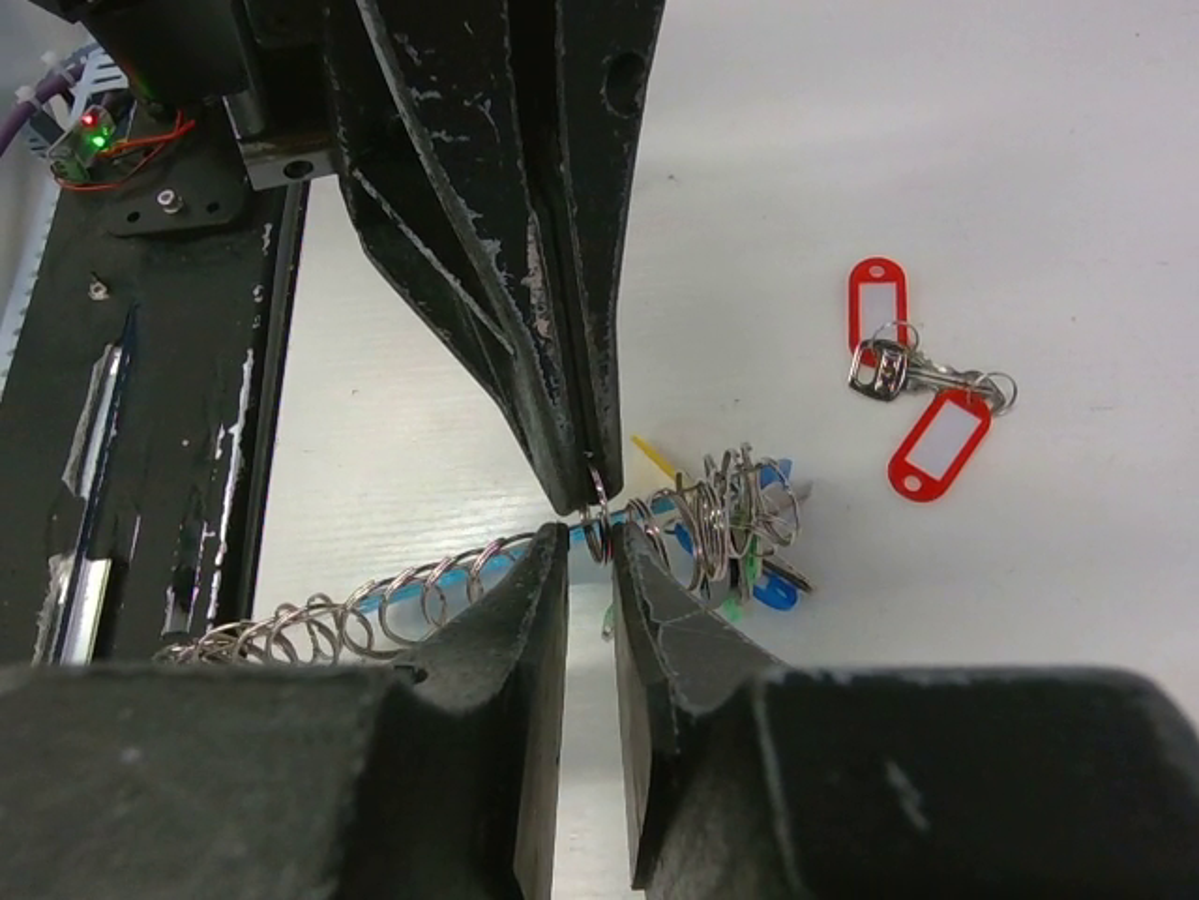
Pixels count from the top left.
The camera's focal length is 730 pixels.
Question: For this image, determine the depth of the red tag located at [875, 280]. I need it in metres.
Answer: 0.30

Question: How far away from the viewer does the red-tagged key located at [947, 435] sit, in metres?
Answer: 0.27

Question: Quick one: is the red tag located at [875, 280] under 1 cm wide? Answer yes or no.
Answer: no

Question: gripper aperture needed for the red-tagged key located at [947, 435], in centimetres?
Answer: 2

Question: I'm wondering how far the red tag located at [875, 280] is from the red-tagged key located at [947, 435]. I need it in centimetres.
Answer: 7

